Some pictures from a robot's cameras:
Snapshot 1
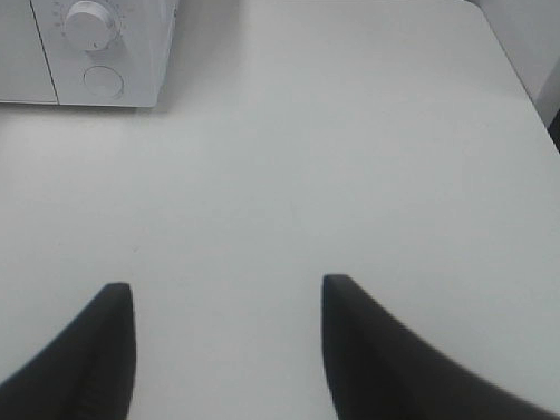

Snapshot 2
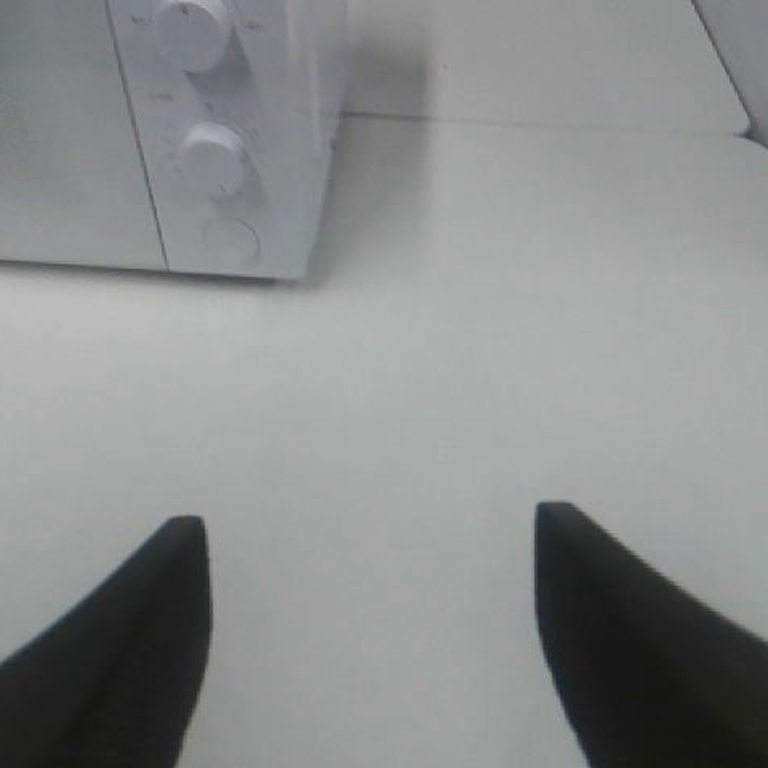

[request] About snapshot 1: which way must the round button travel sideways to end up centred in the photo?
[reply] right
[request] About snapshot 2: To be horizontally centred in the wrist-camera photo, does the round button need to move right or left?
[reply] right
